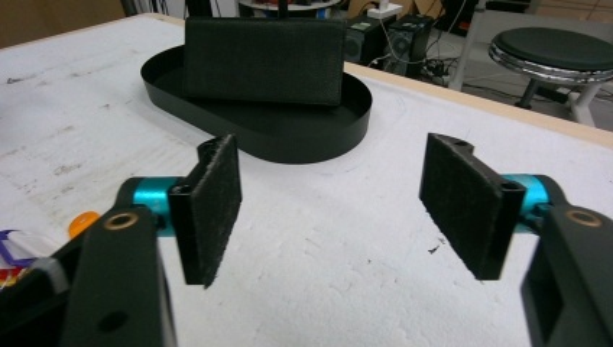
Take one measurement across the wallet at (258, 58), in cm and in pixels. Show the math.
Real size ≈ 18.3 cm
Opposite edges: (184, 55), (343, 62)
Size in the image = √((343 − 184)² + (62 − 55)²) = 159 px
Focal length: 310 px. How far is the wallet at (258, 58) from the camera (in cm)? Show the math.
Distance from the camera = focal length × real size / size in the image = 310 × 18.3 / 159 = 35.7 cm
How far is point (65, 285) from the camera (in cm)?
7.0
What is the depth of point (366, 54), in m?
1.57
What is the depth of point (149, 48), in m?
0.51
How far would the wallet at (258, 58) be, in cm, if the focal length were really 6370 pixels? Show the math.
Distance from the camera = focal length × real size / size in the image = 6370 × 18.3 / 159 = 733.2 cm
